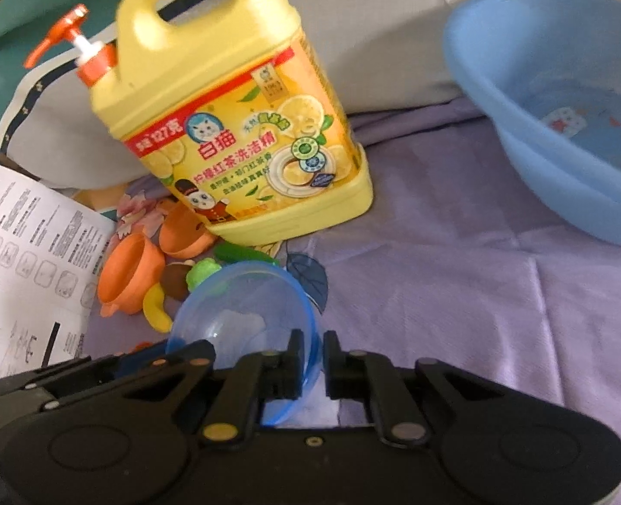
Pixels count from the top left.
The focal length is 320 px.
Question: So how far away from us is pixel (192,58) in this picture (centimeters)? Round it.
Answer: Approximately 14 cm

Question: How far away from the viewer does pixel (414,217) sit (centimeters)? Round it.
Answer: Approximately 23 cm

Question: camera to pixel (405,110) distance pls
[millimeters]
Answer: Approximately 273 mm

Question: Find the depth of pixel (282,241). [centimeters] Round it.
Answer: Approximately 27 cm

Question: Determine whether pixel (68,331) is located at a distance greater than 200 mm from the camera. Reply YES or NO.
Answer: YES

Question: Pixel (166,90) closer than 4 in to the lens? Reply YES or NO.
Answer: NO

